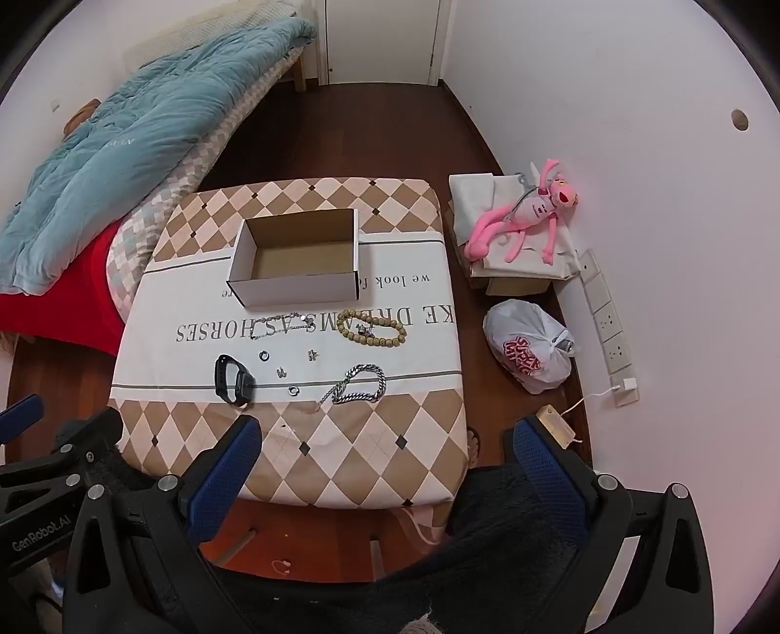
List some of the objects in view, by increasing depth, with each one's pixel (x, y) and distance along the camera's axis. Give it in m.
black smart band: [245, 385]; 0.355 m
silver chain bracelet: [337, 391]; 0.378 m
wooden bead bracelet: [364, 336]; 0.409 m
white cardboard box: [310, 257]; 0.463 m
white plastic bag: [537, 349]; 0.706 m
pink panther plush toy: [540, 204]; 0.769 m

